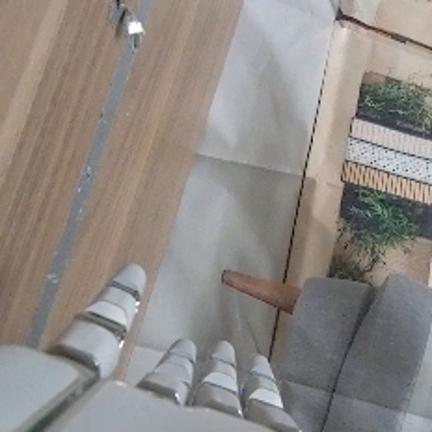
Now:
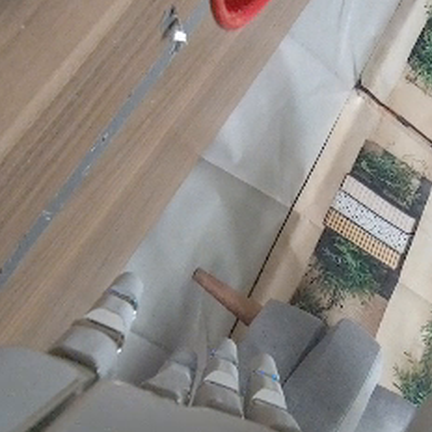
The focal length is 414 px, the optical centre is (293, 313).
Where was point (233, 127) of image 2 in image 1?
[220, 110]
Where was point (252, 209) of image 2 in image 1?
[263, 191]
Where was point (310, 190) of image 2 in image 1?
[318, 150]
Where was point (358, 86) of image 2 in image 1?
[340, 17]
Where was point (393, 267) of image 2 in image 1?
[429, 202]
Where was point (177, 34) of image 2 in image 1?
[132, 26]
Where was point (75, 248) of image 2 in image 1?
[96, 297]
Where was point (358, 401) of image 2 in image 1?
[426, 357]
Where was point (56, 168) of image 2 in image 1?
[47, 225]
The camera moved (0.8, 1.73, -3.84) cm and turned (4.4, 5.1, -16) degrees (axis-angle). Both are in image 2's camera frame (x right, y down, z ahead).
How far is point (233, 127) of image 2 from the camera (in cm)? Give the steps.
Match in image 1: (220, 110)
Lens distortion: small, but non-square pixels can throw off triangulation
Estimated depth ≈ 58.4 cm
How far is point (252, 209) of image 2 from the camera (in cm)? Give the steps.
Match in image 1: (263, 191)
Lens distortion: small, but non-square pixels can throw off triangulation
Estimated depth ≈ 58.1 cm
